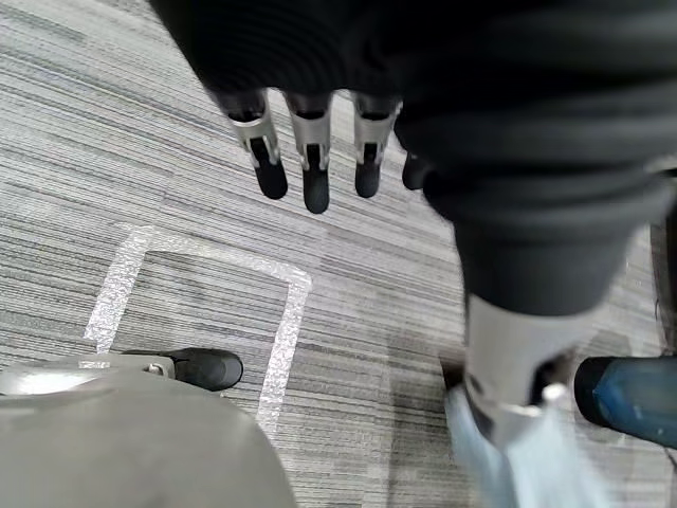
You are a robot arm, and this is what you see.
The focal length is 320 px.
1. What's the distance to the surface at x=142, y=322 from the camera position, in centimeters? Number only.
50.5
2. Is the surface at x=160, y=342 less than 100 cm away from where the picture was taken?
yes
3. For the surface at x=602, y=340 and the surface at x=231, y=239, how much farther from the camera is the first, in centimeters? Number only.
33.3
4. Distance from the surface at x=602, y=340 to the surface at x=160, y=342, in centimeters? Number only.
108.5
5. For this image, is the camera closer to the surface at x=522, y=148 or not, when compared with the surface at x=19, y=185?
yes
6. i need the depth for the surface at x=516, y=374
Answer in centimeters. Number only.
7.0
